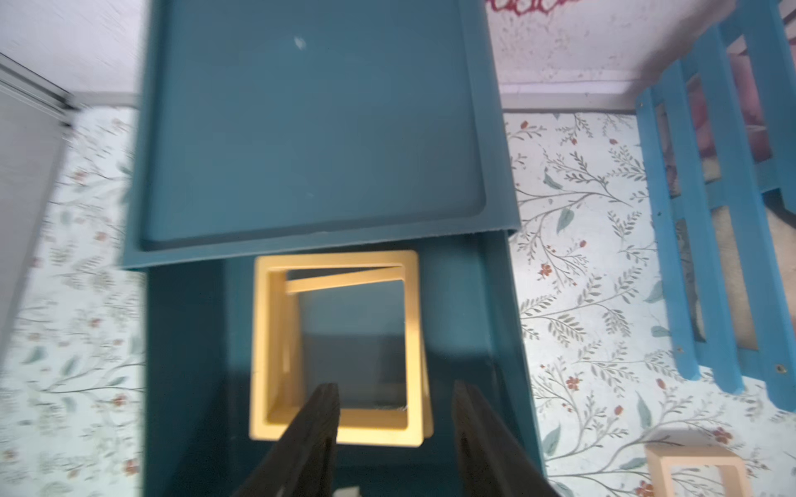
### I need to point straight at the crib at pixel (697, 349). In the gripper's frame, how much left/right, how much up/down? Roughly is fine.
12 inches right / 5 inches down

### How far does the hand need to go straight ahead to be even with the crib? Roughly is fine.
5 inches

